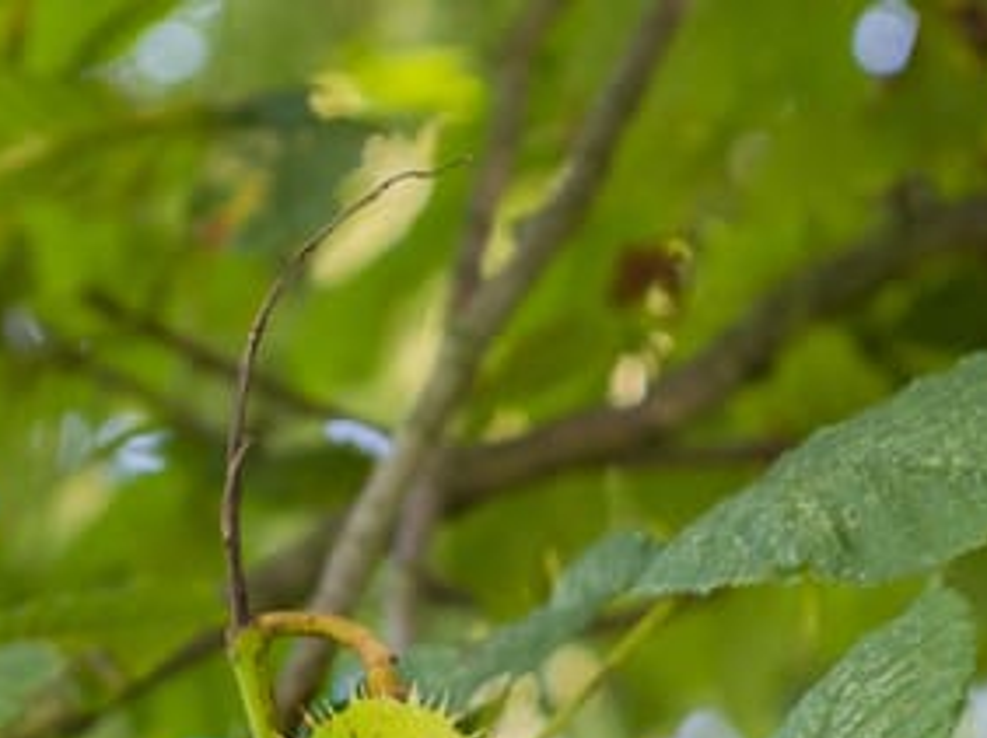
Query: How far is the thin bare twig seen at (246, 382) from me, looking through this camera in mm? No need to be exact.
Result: 774
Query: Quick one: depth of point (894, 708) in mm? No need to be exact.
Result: 797
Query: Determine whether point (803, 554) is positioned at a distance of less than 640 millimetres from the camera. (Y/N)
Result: N
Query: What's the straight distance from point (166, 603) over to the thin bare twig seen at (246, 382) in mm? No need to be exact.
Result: 364
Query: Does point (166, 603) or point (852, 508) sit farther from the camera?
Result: point (166, 603)
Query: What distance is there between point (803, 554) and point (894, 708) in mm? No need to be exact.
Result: 50
